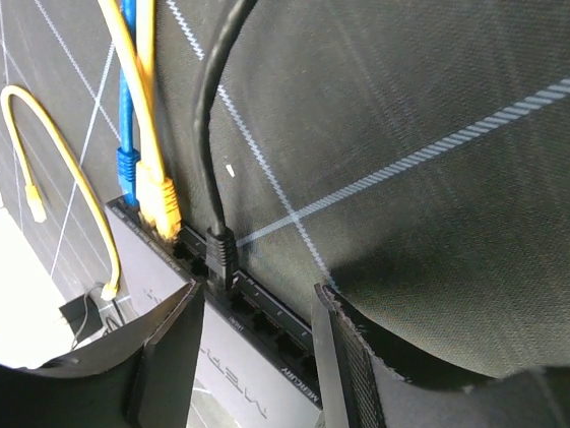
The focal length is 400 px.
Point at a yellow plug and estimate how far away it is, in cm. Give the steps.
Position in the image: (35, 202)
Endpoints: (29, 185), (41, 222)
Apparent size = sqrt((41 - 29)^2 + (222 - 185)^2) = 39 px
Physical size ≈ 4.5 cm
Depth = focal length * physical size / apparent size = 400 * 4.5 / 39 = 46.2 cm
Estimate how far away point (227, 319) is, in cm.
17.4
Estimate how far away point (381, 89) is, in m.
0.098
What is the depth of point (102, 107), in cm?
22.4
